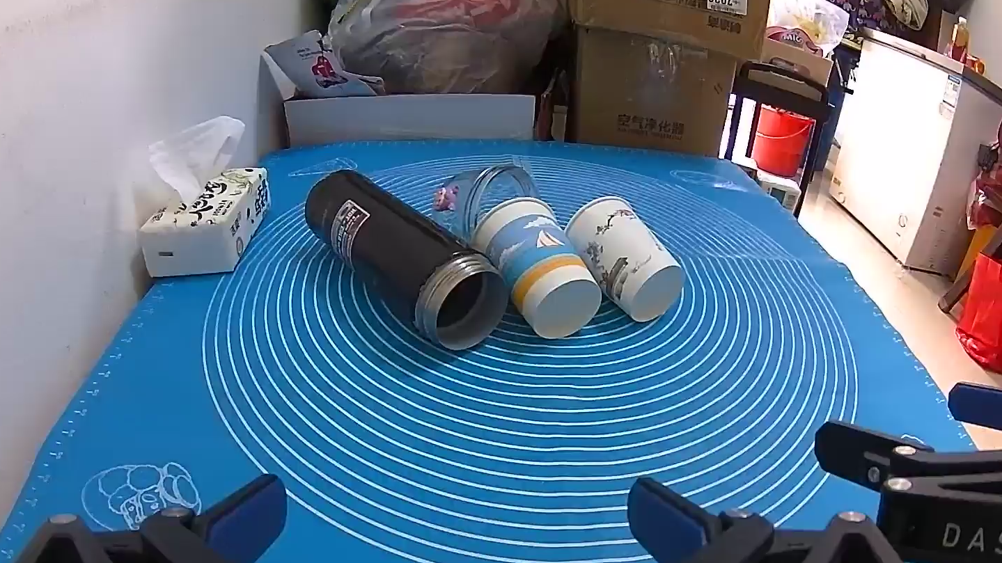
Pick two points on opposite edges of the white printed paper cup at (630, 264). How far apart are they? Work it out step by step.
True span ≈ 9.5 cm
Endpoints: (583, 205), (667, 310)
Apparent span = √((667 - 583)² + (310 - 205)²) = 134 px
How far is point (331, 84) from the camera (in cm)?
61.2
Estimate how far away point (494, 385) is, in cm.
30.4
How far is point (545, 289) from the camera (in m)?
0.31
